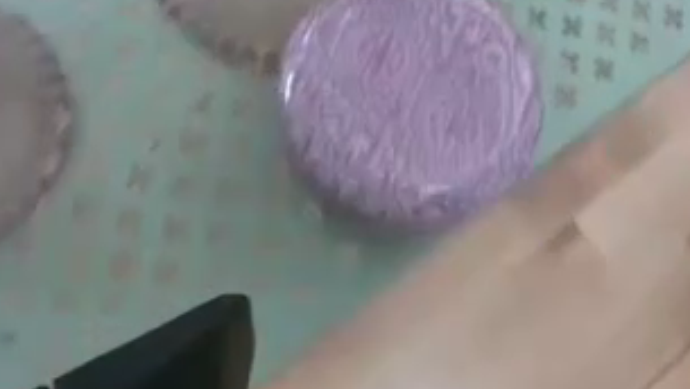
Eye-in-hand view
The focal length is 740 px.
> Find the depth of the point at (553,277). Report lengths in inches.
The point at (553,277) sits 14.0 inches from the camera.
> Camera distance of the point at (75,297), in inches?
Looking through the camera, the point at (75,297) is about 7.7 inches away.
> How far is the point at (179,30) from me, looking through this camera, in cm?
The camera sees the point at (179,30) at a depth of 20.3 centimeters.
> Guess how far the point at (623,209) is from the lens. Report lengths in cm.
Seen from the camera, the point at (623,209) lies at a depth of 36.7 centimeters.
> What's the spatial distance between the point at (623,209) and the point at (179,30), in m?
The real-world distance between the point at (623,209) and the point at (179,30) is approximately 0.255 meters.
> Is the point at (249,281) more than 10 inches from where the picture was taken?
No
